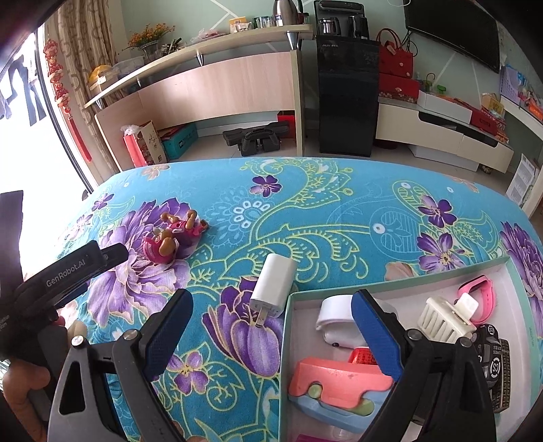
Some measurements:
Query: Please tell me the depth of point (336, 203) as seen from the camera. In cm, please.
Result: It's roughly 24.8 cm from the lens.
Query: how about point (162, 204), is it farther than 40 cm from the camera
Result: Nope
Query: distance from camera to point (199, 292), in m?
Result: The depth is 0.197 m.
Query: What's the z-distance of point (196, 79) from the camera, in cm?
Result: Point (196, 79) sits about 103.1 cm away.
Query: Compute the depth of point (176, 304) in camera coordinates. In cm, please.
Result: Its depth is about 9.3 cm.
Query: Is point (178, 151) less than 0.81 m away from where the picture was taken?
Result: Nope
